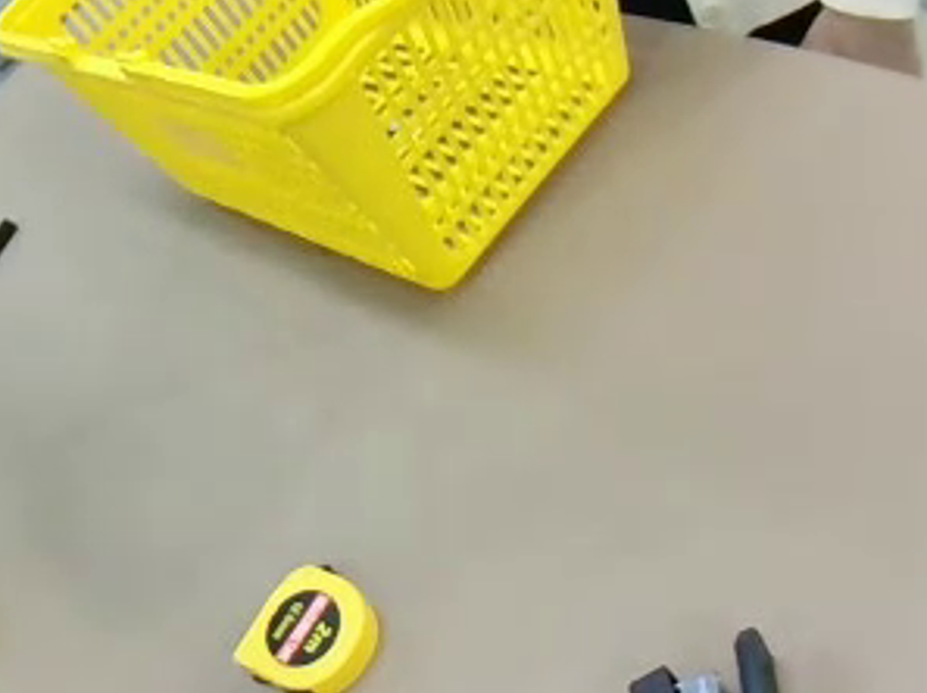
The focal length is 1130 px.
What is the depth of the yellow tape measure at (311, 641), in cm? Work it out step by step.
Physical size ≈ 5.6 cm
Endpoints: (281, 687), (349, 586)
Size in the image = √((349 − 281)² + (687 − 586)²) = 122 px
Depth = focal length × physical size ÷ size in the image = 1130 × 5.6 ÷ 122 = 51.9 cm
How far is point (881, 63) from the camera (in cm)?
61.0
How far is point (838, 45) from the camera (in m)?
0.618
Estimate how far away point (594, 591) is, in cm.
48.2
